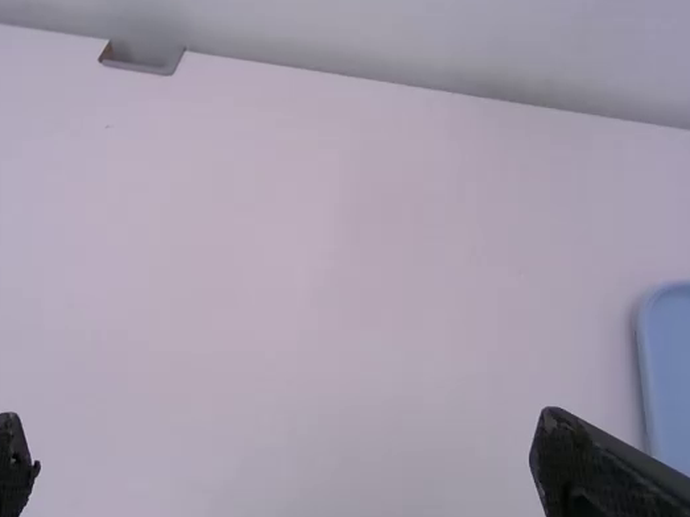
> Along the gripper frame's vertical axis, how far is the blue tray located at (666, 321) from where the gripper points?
8.9 cm down.
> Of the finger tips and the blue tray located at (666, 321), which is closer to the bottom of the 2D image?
The finger tips.
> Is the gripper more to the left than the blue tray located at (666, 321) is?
Yep.
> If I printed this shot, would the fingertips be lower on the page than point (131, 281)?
Yep.
